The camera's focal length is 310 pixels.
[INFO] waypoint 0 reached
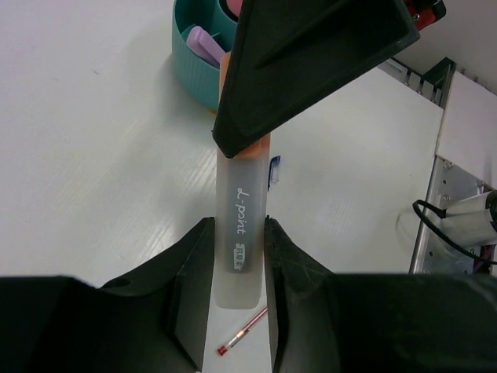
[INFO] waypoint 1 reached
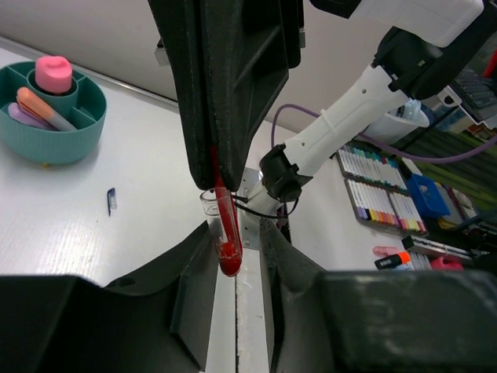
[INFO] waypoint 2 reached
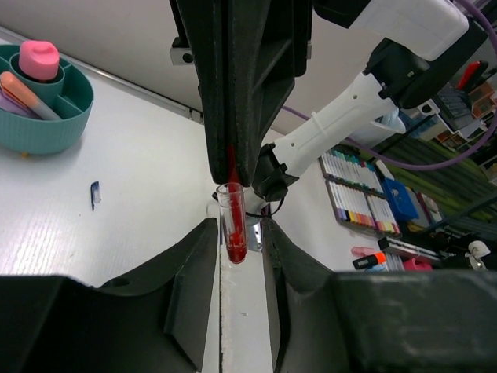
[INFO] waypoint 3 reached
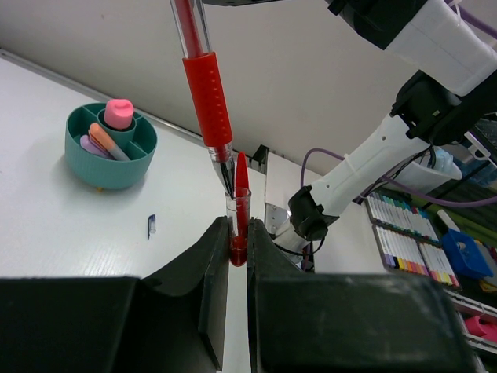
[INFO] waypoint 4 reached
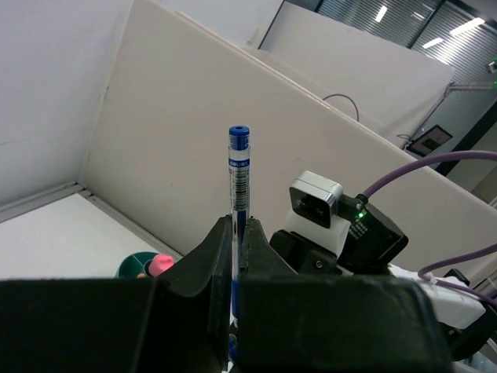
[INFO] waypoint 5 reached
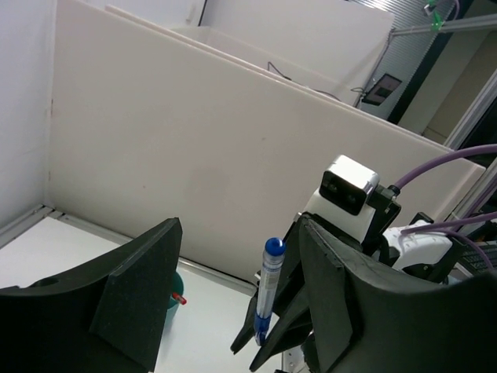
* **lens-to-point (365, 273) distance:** 8 centimeters
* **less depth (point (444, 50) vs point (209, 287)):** point (209, 287)
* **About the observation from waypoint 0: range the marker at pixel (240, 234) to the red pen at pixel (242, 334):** 23 centimeters
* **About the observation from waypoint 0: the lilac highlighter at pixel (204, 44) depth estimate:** 30 centimeters
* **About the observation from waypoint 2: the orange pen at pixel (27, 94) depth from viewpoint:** 39 centimeters
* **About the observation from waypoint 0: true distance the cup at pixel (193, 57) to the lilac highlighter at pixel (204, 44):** 2 centimeters
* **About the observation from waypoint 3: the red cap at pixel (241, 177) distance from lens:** 12 centimeters
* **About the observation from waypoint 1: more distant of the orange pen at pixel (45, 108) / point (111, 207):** point (111, 207)
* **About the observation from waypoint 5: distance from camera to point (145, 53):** 71 centimeters
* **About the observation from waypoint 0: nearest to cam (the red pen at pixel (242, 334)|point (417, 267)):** the red pen at pixel (242, 334)
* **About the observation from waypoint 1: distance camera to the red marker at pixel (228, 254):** 12 centimeters
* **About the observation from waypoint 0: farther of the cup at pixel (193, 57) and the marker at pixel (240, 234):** the cup
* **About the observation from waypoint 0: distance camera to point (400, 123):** 49 centimeters
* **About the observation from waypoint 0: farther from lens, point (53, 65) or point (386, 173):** point (386, 173)
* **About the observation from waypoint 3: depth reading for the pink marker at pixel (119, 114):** 49 centimeters
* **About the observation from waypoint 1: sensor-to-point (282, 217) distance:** 64 centimeters
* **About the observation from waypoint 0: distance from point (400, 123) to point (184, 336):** 51 centimeters
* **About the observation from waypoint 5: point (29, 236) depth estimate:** 76 centimeters
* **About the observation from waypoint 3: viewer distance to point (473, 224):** 316 centimeters
